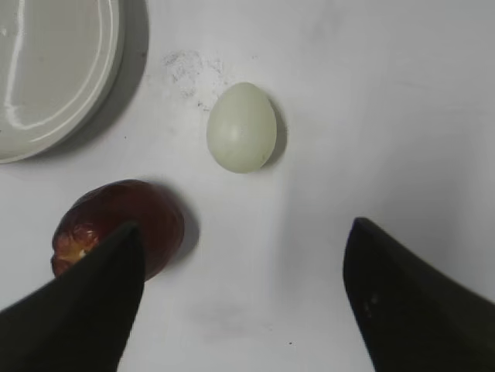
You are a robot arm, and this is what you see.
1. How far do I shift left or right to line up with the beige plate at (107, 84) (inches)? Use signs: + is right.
-3.7
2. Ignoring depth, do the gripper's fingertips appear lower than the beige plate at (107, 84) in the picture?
yes
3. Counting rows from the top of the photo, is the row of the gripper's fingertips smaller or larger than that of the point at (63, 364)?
smaller
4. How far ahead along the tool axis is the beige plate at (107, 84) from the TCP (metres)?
0.172
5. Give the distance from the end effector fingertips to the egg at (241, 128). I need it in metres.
0.124
